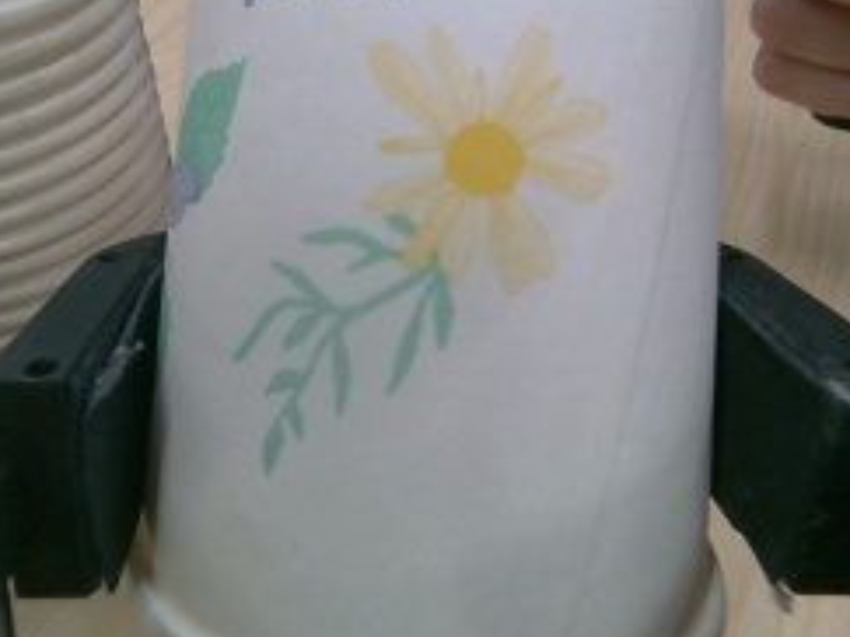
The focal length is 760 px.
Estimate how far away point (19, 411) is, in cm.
6.1
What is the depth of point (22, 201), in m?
0.127
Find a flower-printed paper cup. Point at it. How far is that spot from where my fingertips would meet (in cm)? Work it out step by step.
Where the fingertips would meet: at (404, 285), depth ≈ 11.4 cm
Flower-printed paper cup: at (435, 418), depth ≈ 5.4 cm
Forward = object depth − fingertip depth = 5.4 − 11.4 = -6.0 cm
Right of the fingertips ≈ -0.3 cm
Down from the fingertips ≈ 0.6 cm
Straight-line distance = √(forward² + right² + down²) = √((-6.0)² + (-0.3)² + 0.6²) = 6.0 cm
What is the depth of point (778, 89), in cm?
20.5
